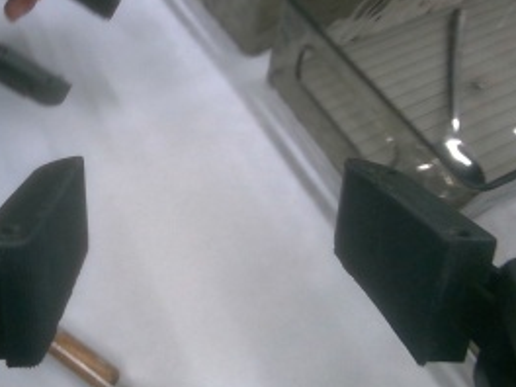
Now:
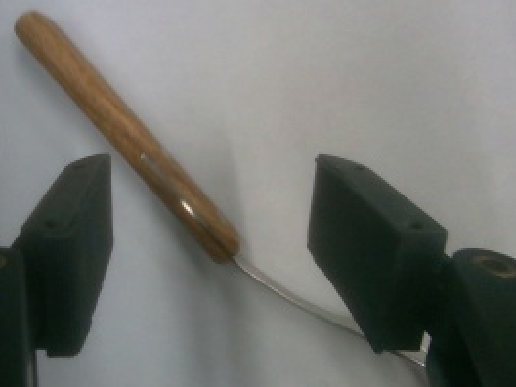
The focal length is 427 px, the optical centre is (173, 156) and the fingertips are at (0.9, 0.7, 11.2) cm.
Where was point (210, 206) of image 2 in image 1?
[96, 358]
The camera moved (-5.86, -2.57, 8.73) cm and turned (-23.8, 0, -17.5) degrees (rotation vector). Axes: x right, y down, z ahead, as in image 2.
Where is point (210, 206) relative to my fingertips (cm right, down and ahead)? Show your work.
Same point in image 1: (96, 358)
Lens distortion: small
Without the rotation = (96, 358) rotated by (23.8, 0, 17.5) degrees = (76, 141)
Parallax in x = 76 - 210 = -134 px
Pixels from centre = 76 - 173 = -97 px
Depth = (focal length × move right - pixels from centre × move ahead) / parallax = (427 × (-5.86) - (-97) × 8.73) / (-134) = (-2502.22 - (-846.81)) / (-134) = -1655.41 / (-134) = 12.4 cm
Right of the camera = (x - centre x) × depth / focal length = (210 - 173) × 12.4 / 427 = 1.1 cm
Down from the camera = (y - centre y) × depth / focal length = (206 - 156) × 12.4 / 427 = 1.5 cm
Offset = (right, down, depth) - fingertips = (1.1, 1.5, 12.4) - (0.9, 0.7, 11.2) = (0.2, 0.8, 1.2) cm
Between the fingers? maybe
